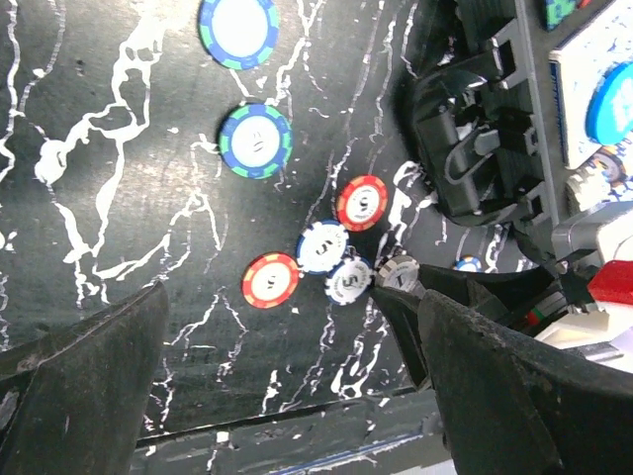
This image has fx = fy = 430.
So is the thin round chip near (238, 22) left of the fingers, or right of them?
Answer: Left.
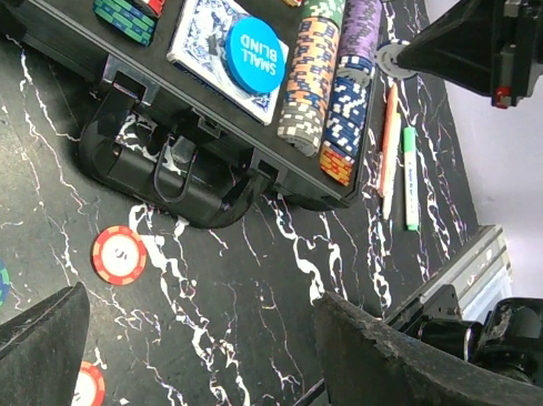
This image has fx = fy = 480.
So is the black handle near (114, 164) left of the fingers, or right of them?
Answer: Left.
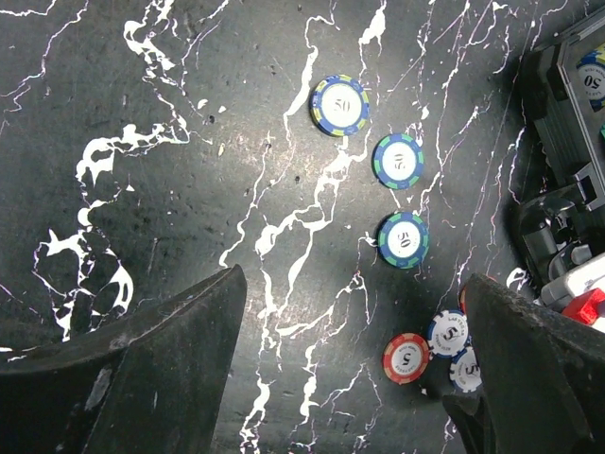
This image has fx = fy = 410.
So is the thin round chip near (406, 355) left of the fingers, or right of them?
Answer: Right.
